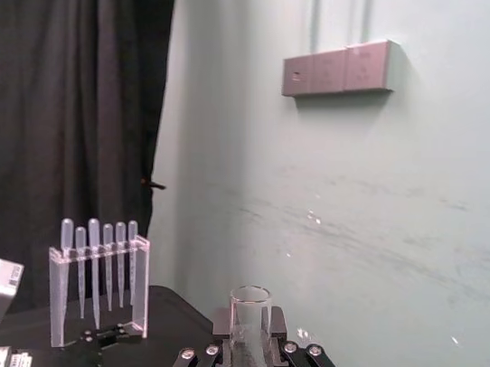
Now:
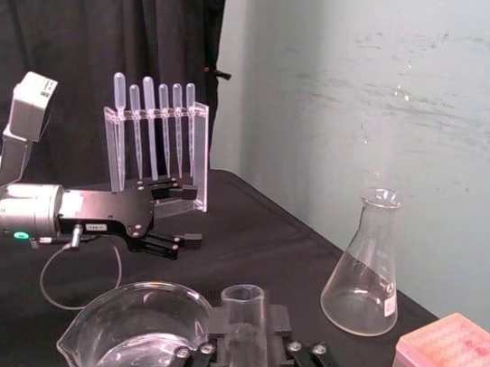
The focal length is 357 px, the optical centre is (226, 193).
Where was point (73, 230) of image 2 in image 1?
out of view
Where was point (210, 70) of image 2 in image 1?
[145, 182]
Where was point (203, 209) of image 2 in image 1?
[143, 335]
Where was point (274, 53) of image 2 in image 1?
[204, 170]
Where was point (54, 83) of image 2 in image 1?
[20, 268]
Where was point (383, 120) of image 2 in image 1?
[301, 238]
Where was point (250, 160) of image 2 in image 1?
[185, 264]
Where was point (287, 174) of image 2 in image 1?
[221, 279]
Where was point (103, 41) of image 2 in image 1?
[42, 158]
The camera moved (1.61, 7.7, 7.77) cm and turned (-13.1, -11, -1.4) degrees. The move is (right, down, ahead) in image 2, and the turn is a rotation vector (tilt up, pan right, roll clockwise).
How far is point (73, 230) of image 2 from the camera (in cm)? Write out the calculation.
Same point in image 1: out of view, so can't triangulate
Depth ≈ 36.5 cm
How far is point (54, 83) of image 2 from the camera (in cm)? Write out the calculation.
Same point in image 1: (20, 268)
Lens distortion: small
Without the rotation = (20, 268) rotated by (13.1, 11, 1.4) degrees = (106, 179)
Disparity in y = 179 − 83 = 96 px
Pixels from centre = 179 − 193 = -14 px
Depth = (focal length × move down − pixels from centre × move ahead) / disparity = (357 × 7.7 − (-14) × 7.77) / 96 = (2748.9 − (-108.78)) / 96 = 2857.68 / 96 = 29.8 cm
